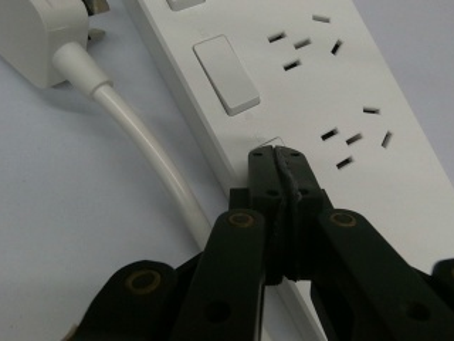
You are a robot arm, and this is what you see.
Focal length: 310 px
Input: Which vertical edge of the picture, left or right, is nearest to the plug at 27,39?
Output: left
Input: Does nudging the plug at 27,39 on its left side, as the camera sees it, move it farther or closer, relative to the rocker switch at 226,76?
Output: closer
